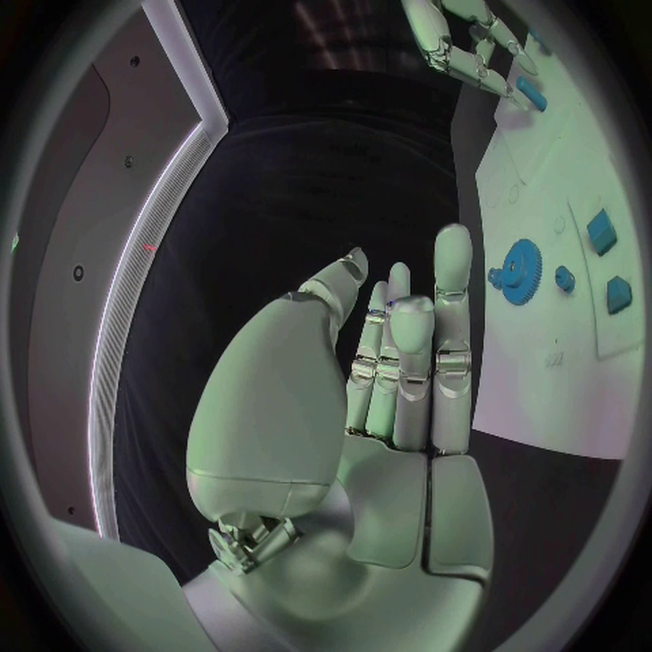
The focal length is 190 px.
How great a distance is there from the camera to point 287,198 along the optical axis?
2.656 feet

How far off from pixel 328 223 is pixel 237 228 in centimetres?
47.6

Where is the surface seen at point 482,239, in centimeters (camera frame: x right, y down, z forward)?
(25.6, -11.8, 23.1)

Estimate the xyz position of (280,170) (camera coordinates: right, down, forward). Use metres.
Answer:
(-0.264, -0.693, 0.857)

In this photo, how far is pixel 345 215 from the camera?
2.434 feet

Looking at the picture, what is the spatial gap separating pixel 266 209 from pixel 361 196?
46.1 centimetres

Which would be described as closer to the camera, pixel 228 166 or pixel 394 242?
pixel 394 242

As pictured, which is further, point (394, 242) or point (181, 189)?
point (181, 189)

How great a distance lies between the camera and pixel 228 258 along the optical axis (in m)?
0.806

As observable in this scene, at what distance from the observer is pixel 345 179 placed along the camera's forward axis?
2.546 ft

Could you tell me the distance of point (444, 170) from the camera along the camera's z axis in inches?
27.76

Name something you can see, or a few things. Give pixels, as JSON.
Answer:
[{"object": "thin white light strip", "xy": [116, 341]}]

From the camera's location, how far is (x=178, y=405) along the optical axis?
71.8 centimetres

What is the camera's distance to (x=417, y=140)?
76.3 centimetres

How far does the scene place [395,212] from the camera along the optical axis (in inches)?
27.83

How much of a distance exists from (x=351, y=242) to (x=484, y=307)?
57.6 cm

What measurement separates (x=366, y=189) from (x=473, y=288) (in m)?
0.682
